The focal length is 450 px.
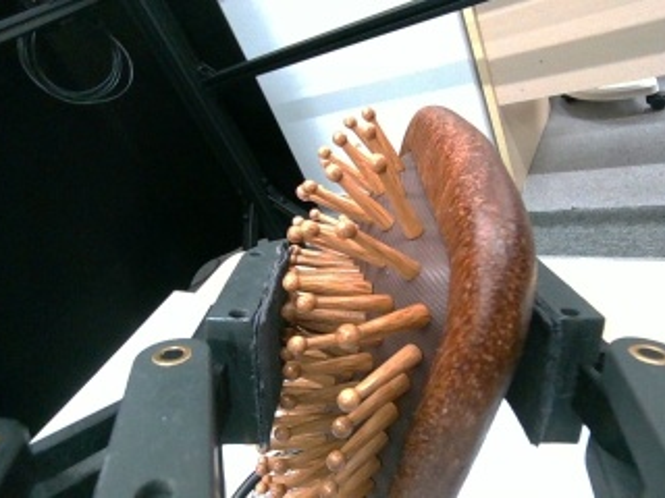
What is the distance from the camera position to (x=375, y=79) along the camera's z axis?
1.361m

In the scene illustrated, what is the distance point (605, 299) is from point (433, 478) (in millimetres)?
300

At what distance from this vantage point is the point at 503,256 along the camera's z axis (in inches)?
2.62

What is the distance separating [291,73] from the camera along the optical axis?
149.6 cm

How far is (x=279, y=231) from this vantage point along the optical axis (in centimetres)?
156.2

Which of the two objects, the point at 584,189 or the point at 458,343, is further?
the point at 584,189

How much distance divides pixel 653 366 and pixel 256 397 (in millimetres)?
63

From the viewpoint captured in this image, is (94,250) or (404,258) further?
(94,250)

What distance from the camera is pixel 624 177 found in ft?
4.302

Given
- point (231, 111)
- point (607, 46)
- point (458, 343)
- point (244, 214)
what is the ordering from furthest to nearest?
point (244, 214) → point (231, 111) → point (607, 46) → point (458, 343)

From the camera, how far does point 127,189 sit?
1.333m

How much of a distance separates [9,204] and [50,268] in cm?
18.7

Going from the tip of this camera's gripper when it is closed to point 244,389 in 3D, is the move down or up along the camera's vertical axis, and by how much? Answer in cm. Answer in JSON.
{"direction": "down", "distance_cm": 1.8}

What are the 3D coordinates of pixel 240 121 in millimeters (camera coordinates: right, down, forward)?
(-286, -397, 1408)

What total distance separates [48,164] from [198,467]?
1.362 m

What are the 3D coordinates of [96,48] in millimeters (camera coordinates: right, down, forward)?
(-641, -546, 1237)

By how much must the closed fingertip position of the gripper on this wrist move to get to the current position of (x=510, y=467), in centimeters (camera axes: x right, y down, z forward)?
(8.3, 11.1, 12.6)

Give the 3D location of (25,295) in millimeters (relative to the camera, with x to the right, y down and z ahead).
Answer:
(-776, 118, 1159)

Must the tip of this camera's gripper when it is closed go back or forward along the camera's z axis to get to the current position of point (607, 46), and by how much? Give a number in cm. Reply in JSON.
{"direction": "forward", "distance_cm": 93.8}

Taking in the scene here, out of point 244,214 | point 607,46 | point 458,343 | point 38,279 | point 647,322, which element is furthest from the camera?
point 244,214

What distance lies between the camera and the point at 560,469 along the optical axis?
0.227 meters

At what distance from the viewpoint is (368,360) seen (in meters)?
0.087

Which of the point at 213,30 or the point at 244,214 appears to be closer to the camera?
the point at 213,30

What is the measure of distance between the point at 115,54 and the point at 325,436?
4.699 ft

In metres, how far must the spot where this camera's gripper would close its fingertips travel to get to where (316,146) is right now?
1.598

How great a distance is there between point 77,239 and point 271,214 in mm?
574

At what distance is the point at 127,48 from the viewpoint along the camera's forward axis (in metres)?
1.273
